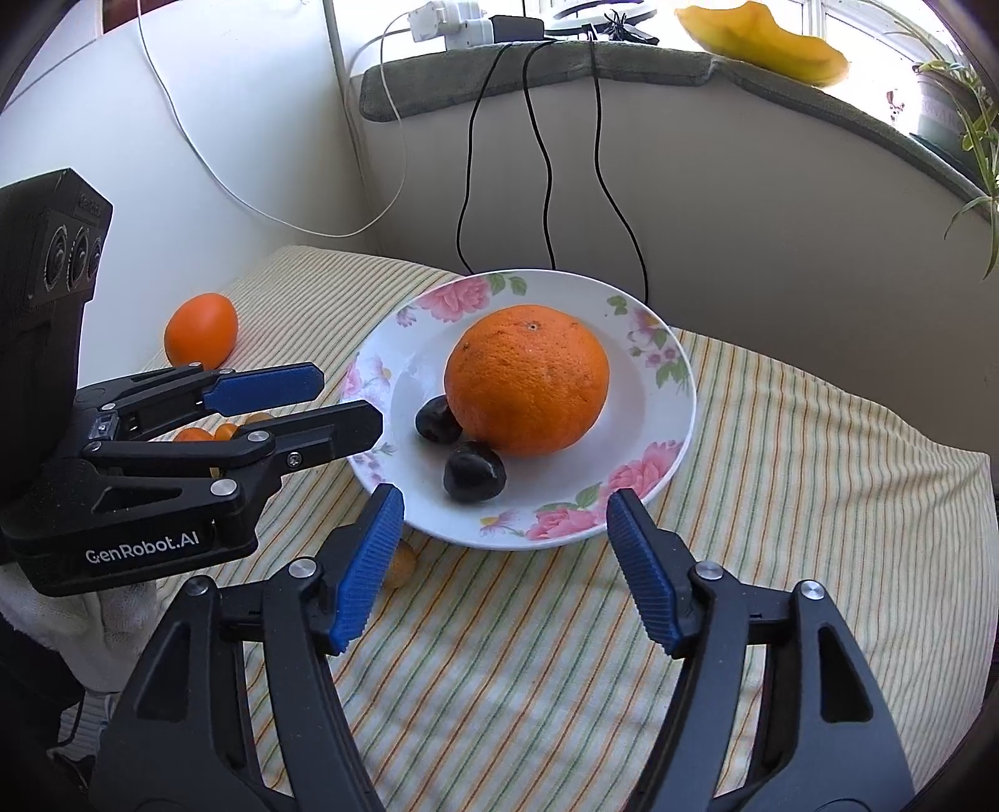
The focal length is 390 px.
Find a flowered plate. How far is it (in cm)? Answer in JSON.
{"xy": [553, 500], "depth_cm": 15.5}
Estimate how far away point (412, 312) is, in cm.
22.8
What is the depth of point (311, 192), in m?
0.424
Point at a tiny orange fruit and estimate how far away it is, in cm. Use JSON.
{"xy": [525, 376], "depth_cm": 14.4}
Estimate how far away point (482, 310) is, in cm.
23.9
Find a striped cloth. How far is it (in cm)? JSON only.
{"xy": [507, 681], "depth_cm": 12.2}
